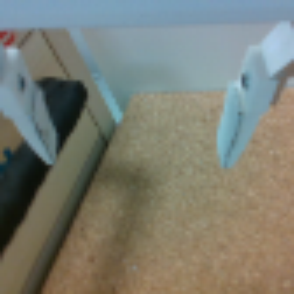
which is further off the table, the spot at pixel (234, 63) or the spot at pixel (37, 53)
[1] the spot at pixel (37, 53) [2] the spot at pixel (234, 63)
[1] the spot at pixel (37, 53)
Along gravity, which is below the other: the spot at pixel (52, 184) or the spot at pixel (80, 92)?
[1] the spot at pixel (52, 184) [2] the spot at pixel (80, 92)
[1] the spot at pixel (52, 184)
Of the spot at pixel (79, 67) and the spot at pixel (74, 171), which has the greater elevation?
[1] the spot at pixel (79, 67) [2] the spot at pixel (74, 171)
[1] the spot at pixel (79, 67)
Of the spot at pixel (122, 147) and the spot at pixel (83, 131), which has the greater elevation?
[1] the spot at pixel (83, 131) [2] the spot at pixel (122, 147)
[1] the spot at pixel (83, 131)
